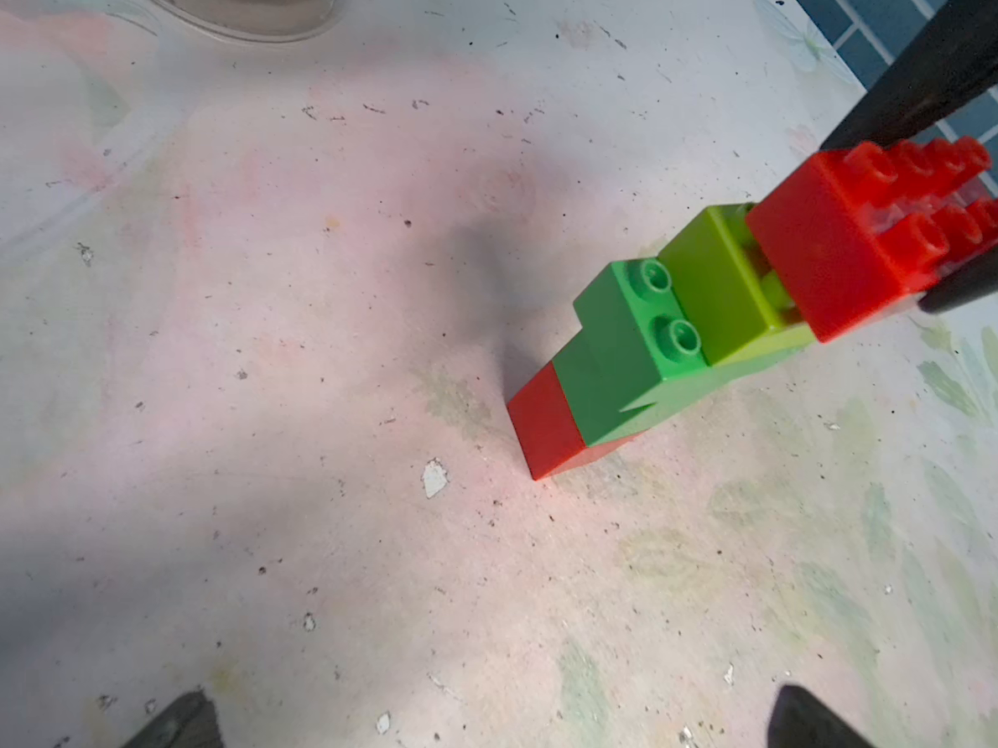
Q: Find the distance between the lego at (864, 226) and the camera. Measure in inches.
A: It's about 3.9 inches away.
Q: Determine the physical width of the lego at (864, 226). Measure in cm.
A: 2.7 centimeters
